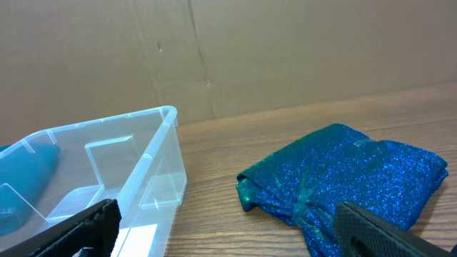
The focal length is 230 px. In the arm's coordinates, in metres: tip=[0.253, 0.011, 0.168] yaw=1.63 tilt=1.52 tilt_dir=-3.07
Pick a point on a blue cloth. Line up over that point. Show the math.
Blue cloth: at (335, 167)
Where the gripper would land: below the image
Error right in the image ≈ 0.121 m
Error up in the image ≈ 0.188 m
Image right, in the arm's axes = (cos(yaw), sin(yaw)) = (cos(1.63), sin(1.63)) = (-0.059, 0.998)
Image up, in the arm's axes = (-sin(yaw), cos(yaw)) = (-0.998, -0.059)
Move = error right × image right + error up × image up = 0.121 × (-0.059, 0.998) + 0.188 × (-0.998, -0.059) = (-0.195, 0.110) m
Goal = tip + move = (0.253, 0.011) + (-0.195, 0.110) = (0.058, 0.121) m
Distance to move = √((-0.195)² + 0.110²) = 0.224 m
Already lined up (within 0.02 m)? 0.224 ≥ 0.02, so no
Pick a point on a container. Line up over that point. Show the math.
Container: at (84, 163)
Where the gripper would land: below the image
Error right in the image ≈ -0.295 m
Error up in the image ≈ 0.279 m
Image right, in the arm's axes = (cos(yaw), sin(yaw)) = (cos(1.63), sin(1.63)) = (-0.059, 0.998)
Image up, in the arm's axes = (-sin(yaw), cos(yaw)) = (-0.998, -0.059)
Move = error right × image right + error up × image up = -0.295 × (-0.059, 0.998) + 0.279 × (-0.998, -0.059) = (-0.261, -0.311) m
Goal = tip + move = (0.253, 0.011) + (-0.261, -0.311) = (-0.008, -0.300) m
Distance to move = √((-0.261)² + (-0.311)²) = 0.406 m
Already lined up (within 0.02 m)? 0.406 ≥ 0.02, so no
